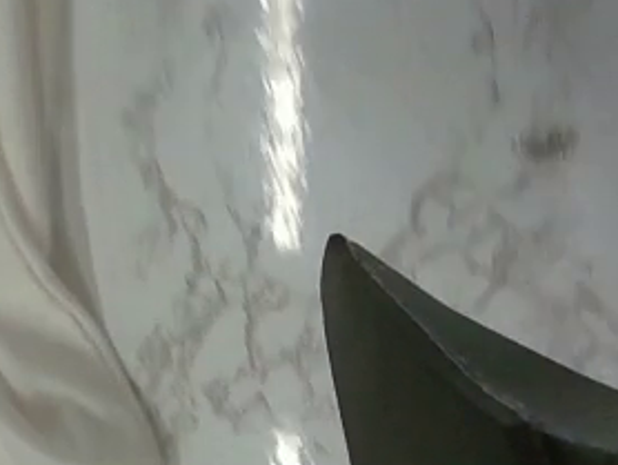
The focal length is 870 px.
depth check: pixel (445, 61) vs pixel (263, 205), which is farther pixel (263, 205)
what's the real distance pixel (514, 32) to pixel (254, 132)
Use m. about 0.067 meters
Tell me how far into the scene pixel (254, 132) sits, measured from the camera. Use m. about 0.221 meters
